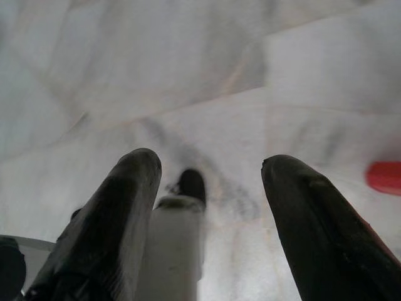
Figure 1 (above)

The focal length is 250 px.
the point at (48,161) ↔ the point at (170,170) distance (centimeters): 32.8
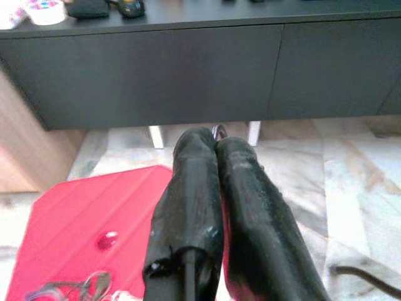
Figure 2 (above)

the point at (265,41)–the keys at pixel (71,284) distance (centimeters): 66.5
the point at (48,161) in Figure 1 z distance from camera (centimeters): 67.8
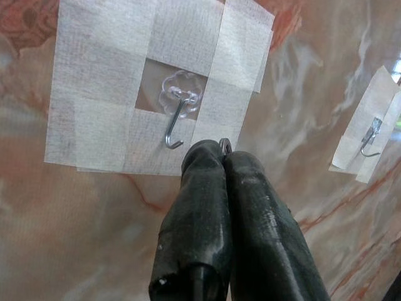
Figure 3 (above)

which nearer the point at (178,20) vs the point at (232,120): point at (178,20)
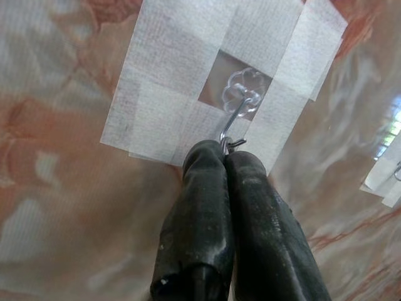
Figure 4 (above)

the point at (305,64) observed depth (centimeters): 12.7
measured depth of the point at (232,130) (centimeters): 12.6
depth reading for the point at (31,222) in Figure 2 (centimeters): 40.8
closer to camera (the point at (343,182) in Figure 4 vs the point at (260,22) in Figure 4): point at (260,22) in Figure 4
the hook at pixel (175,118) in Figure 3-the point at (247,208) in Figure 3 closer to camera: point at (247,208) in Figure 3
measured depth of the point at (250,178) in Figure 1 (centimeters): 65.7
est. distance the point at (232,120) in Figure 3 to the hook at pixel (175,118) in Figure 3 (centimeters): 3.7
